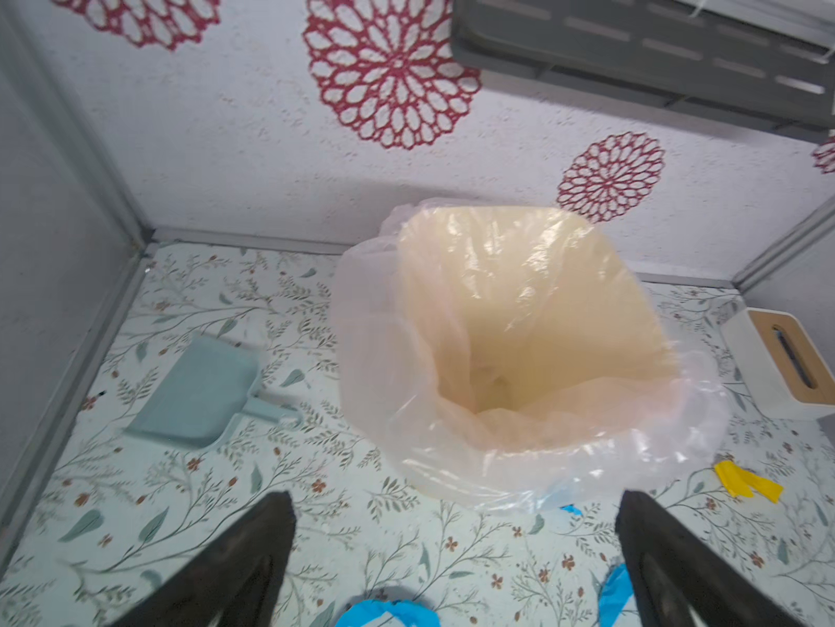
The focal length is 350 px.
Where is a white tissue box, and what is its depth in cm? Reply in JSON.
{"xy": [787, 363], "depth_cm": 60.4}
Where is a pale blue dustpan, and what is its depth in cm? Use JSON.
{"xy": [202, 391], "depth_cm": 43.8}
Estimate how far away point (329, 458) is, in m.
0.431
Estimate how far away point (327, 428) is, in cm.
44.9
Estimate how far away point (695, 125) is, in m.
0.516
